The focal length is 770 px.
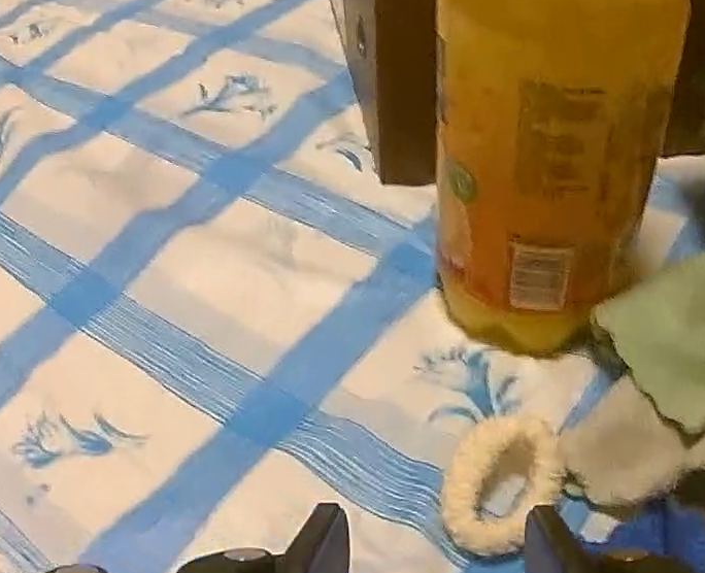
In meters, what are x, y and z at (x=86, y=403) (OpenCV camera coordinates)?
(-0.114, 0.048, 0.310)

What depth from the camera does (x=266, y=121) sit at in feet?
1.47

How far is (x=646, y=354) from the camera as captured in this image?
27.9 cm

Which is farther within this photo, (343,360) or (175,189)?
(175,189)

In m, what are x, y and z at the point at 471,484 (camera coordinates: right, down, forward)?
(0.040, 0.068, 0.256)

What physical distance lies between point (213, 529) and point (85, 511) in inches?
2.08

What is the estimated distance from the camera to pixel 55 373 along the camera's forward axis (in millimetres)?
323

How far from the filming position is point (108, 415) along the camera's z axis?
30.5 cm

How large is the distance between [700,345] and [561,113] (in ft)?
0.35

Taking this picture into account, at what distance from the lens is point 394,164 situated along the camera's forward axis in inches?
15.30

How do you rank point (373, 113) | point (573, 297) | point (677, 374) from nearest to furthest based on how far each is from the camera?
point (677, 374)
point (573, 297)
point (373, 113)

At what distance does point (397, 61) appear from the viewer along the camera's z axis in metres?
0.34

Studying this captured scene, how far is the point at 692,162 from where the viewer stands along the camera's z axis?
40.2 cm

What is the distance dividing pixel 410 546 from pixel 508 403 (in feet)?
0.24

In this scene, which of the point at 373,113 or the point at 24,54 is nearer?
the point at 373,113

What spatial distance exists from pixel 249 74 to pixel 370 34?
16.0 centimetres

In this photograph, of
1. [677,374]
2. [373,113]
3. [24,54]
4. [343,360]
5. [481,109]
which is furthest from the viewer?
[24,54]

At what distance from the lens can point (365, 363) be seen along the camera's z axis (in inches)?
12.53

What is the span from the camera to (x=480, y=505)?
264 millimetres

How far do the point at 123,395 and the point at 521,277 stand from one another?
17.0cm

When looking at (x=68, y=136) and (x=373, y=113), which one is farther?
(x=68, y=136)

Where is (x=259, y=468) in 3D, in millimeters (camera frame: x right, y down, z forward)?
(-36, 68, 285)

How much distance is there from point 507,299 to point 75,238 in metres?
0.22
